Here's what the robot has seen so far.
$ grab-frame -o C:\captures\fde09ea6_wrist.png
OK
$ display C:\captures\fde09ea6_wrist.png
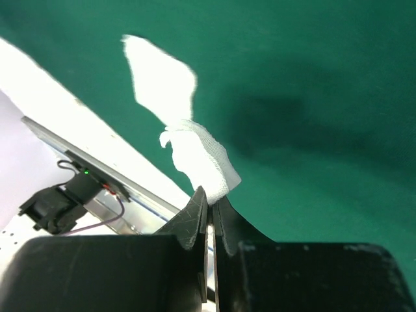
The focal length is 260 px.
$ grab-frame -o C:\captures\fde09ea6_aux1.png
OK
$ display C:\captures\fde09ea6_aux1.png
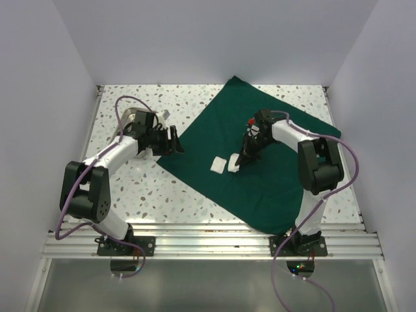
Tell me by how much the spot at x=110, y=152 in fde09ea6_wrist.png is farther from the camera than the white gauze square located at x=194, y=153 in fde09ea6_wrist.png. Estimated 27.9 cm.
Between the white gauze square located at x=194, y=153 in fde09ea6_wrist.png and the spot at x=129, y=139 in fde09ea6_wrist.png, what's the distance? I'd say 19.7 cm.
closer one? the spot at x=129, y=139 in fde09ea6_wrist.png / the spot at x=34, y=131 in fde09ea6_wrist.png The spot at x=129, y=139 in fde09ea6_wrist.png, it seems.
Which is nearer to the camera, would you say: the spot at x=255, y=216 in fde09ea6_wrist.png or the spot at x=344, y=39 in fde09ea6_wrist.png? The spot at x=344, y=39 in fde09ea6_wrist.png, it seems.
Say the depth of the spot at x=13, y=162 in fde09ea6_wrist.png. Close to 69.2 cm.
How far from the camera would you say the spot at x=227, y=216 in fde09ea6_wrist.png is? Its depth is about 9.6 cm.
